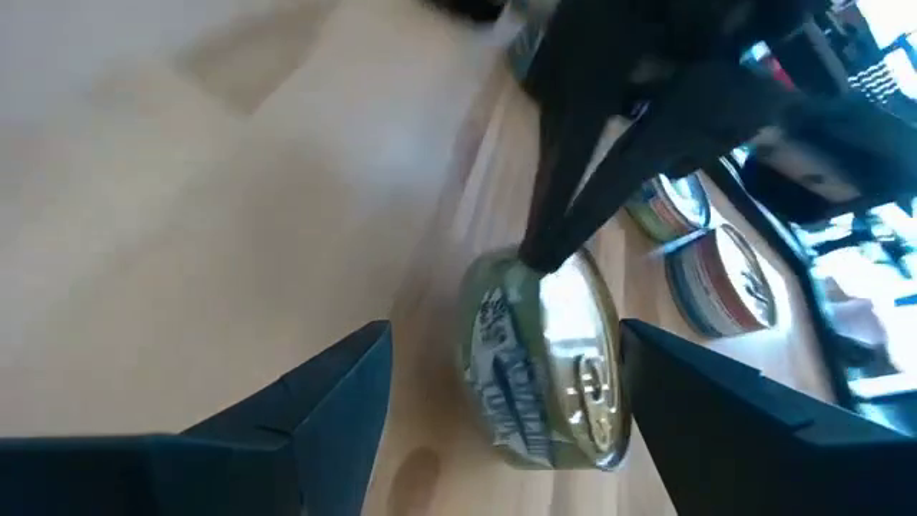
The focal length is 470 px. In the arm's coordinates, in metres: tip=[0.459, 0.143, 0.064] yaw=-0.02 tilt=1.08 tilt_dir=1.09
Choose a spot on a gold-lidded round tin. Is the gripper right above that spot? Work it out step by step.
Gold-lidded round tin: pixel (539, 320)
Going straight down, the gripper lands at: (362, 403)
Gap right in the picture ≈ 0.021 m
Gap up in the picture ≈ 0.014 m
Picture right, in the arm's axes = (cos(yaw), sin(yaw)) = (cos(-0.02), sin(-0.02)) = (1.000, -0.020)
Picture up, in the arm's axes = (-sin(yaw), cos(yaw)) = (0.020, 1.000)
Move = gap right × picture right + gap up × picture up = 0.021 × (1.000, -0.020) + 0.014 × (0.020, 1.000) = (0.021, 0.014) m
Goal = tip + move = (0.459, 0.143) + (0.021, 0.014) = (0.480, 0.157) m
Distance to move = √(0.021² + 0.014²) = 0.025 m
Lined up (within 0.02 m)? 0.025 ≥ 0.02, so no
